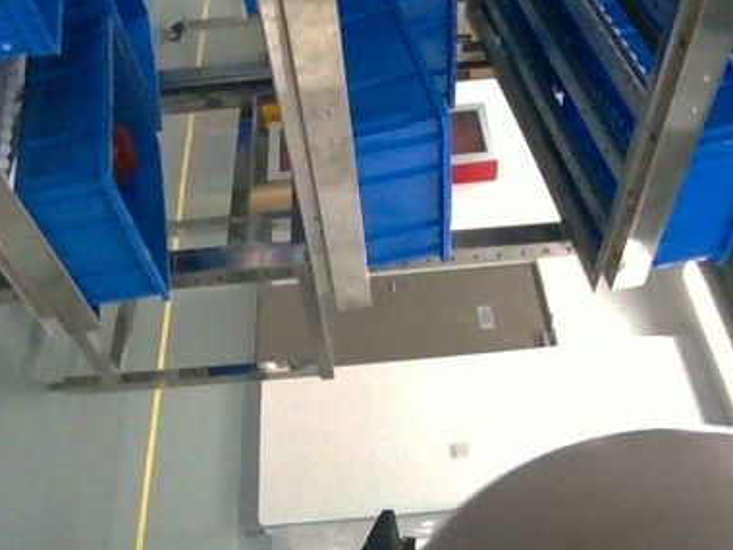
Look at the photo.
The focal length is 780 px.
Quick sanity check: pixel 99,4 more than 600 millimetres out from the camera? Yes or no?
Yes.

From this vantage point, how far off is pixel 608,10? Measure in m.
1.457 metres.

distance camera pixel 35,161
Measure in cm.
134.4 centimetres.

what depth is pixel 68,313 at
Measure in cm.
151.0 centimetres.

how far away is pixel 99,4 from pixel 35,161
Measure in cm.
42.2 centimetres.

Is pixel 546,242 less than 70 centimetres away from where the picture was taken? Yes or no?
No.

